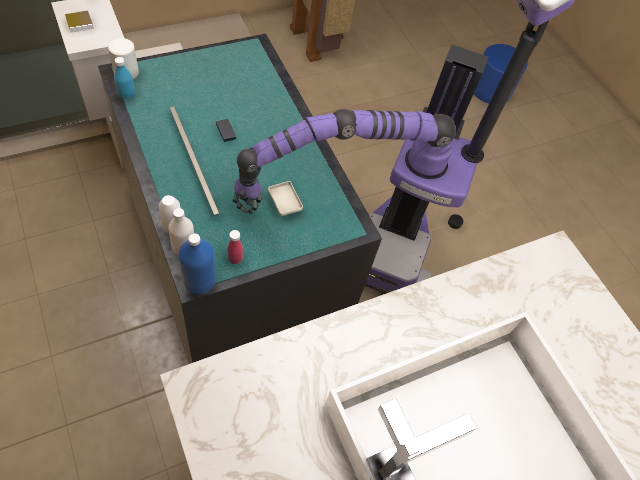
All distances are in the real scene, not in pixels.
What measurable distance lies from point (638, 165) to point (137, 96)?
303.6 cm

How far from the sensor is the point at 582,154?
12.192 ft

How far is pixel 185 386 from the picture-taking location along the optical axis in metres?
1.788

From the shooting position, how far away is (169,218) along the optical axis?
1993 mm

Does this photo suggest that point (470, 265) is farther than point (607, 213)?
No

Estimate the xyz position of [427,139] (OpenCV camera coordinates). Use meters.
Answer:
(0.368, -0.344, 2.035)

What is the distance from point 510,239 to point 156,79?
6.679 ft

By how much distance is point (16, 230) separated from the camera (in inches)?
117.31

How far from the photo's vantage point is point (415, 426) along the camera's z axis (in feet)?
5.870

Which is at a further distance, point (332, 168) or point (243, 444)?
point (332, 168)

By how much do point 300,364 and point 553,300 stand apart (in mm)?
933

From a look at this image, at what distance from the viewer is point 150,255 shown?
2.989 m

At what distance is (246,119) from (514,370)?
54.45 inches

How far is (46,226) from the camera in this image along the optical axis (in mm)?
3011

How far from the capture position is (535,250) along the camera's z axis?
220.7cm

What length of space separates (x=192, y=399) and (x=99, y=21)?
71.59 inches

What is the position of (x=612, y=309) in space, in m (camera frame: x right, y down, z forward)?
(1.037, 0.246, 2.106)

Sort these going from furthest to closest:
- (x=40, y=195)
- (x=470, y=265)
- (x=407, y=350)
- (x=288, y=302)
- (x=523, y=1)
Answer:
(x=40, y=195)
(x=288, y=302)
(x=470, y=265)
(x=407, y=350)
(x=523, y=1)

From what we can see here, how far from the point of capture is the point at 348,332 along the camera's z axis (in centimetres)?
194.4

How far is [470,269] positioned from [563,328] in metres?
0.368

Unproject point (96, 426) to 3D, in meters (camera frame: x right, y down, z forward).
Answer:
(-0.948, 0.791, 2.519)

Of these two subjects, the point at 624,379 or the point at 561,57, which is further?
the point at 561,57

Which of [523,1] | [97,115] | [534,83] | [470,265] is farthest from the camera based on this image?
[534,83]
